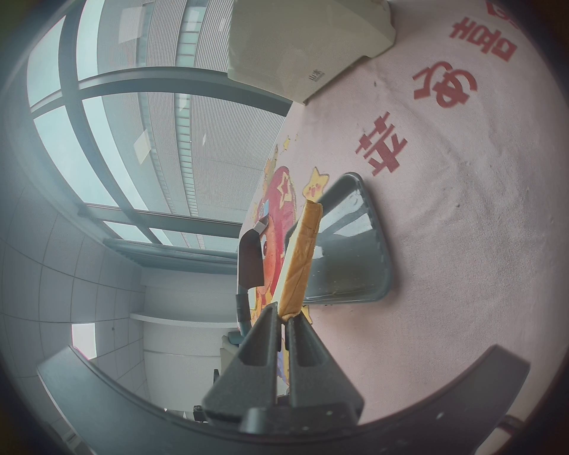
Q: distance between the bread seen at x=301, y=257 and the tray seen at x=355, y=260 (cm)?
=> About 5.8 centimeters.
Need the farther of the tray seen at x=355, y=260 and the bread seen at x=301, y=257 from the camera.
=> The tray.
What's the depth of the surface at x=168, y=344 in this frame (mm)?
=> About 2472 millimeters.
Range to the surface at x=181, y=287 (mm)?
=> About 3100 millimeters.
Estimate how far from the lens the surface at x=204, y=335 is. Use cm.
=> About 291.1 centimeters.
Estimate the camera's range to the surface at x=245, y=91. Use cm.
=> About 50.1 centimeters.
